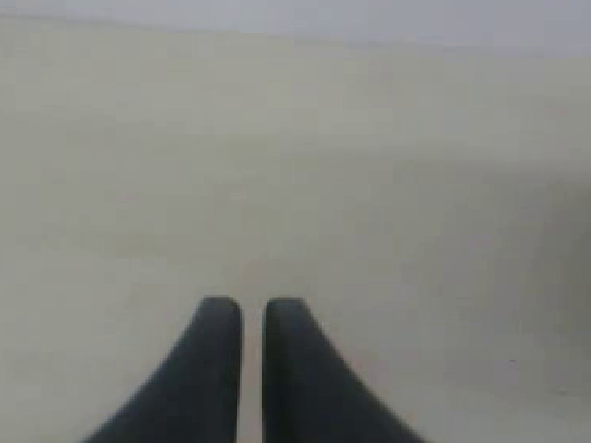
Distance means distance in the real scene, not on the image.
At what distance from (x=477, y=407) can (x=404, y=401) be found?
0.030 metres

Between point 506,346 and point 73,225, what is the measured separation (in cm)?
22.6

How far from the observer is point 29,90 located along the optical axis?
0.534m

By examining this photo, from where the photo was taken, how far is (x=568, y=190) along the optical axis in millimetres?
472

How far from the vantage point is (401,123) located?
53.1cm

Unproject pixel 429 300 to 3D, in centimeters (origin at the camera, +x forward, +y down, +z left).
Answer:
(38.1, 3.8, -6.5)

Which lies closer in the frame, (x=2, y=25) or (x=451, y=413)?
(x=451, y=413)

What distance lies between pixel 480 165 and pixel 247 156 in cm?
14.6

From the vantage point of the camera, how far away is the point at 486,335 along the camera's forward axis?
364mm

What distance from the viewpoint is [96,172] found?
0.454 meters

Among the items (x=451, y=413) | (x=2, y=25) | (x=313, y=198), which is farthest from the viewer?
(x=2, y=25)

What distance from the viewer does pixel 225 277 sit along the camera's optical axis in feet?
1.257

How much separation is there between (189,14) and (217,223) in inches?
11.60

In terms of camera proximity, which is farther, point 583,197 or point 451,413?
point 583,197

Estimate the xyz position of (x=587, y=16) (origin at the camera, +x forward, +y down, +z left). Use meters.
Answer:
(0.632, -0.166, -0.236)

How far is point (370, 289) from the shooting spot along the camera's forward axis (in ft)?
1.262

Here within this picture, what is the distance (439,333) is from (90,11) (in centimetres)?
44.3

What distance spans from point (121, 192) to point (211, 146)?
75 mm

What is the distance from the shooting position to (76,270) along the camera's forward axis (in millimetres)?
378

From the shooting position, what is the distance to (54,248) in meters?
0.392

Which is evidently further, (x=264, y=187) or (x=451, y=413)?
(x=264, y=187)

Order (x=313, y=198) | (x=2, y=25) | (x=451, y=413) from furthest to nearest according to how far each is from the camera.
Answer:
(x=2, y=25) → (x=313, y=198) → (x=451, y=413)

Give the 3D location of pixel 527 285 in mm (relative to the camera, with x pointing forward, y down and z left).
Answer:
(396, 31, -116)
